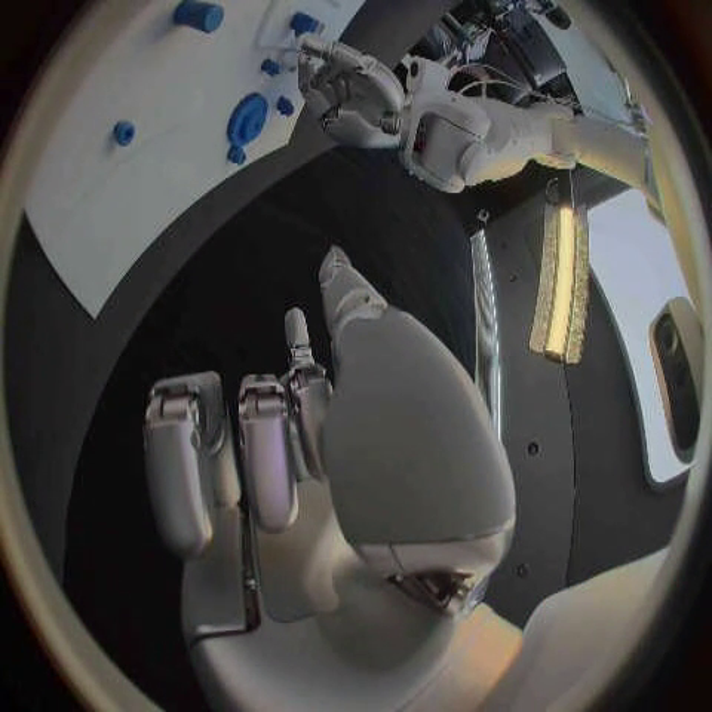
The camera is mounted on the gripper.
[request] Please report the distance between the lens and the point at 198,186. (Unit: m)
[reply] About 0.183 metres.
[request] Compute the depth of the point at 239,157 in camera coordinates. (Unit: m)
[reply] About 0.201 metres.
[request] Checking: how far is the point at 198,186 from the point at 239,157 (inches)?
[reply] About 2.5 inches.
